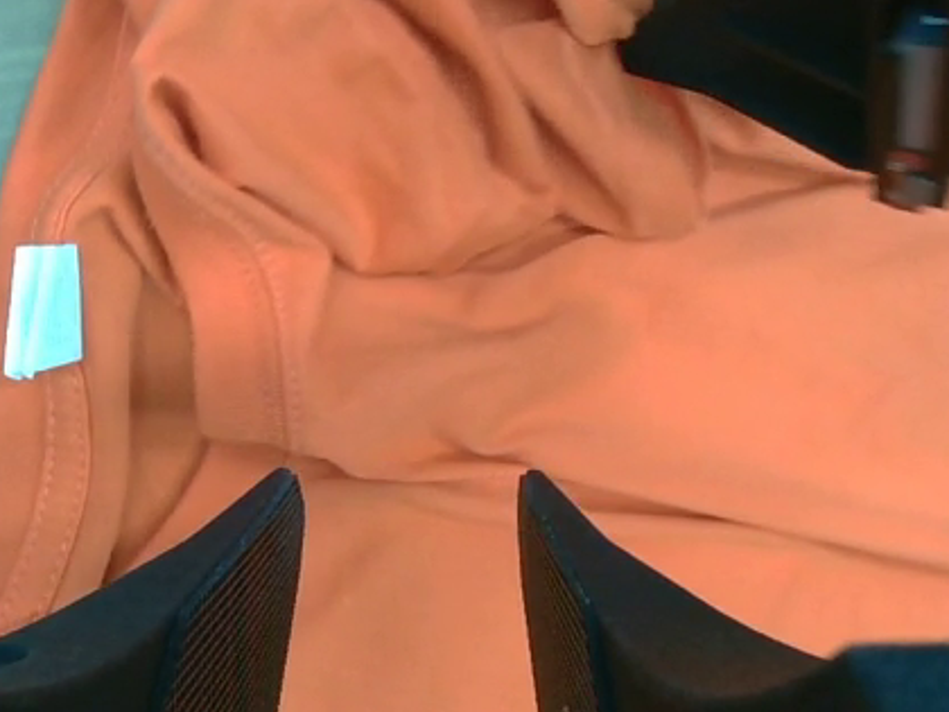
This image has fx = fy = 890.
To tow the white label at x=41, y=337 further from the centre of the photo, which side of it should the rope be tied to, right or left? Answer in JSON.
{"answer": "left"}
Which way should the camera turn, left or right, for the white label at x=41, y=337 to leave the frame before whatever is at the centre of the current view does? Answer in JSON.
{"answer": "right"}
